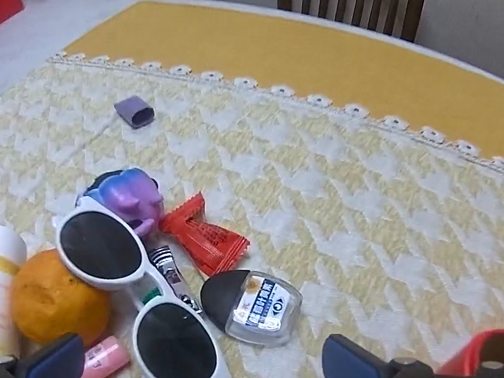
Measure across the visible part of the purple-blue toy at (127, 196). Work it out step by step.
Real span ≈ 4.5 cm
Edges: (95, 179), (162, 216)
Apparent span = √((162 − 95)² + (216 − 179)²) = 77 px
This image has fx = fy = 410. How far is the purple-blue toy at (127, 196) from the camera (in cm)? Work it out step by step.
Depth = focal length × real span ÷ apparent span = 410 × 4.5 ÷ 77 = 24.0 cm
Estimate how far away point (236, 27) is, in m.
0.43
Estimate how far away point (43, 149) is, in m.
0.32
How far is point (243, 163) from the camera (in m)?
0.29
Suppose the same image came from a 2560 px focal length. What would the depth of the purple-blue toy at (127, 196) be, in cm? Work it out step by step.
Depth = focal length × real span ÷ apparent span = 2560 × 4.5 ÷ 77 = 149.6 cm
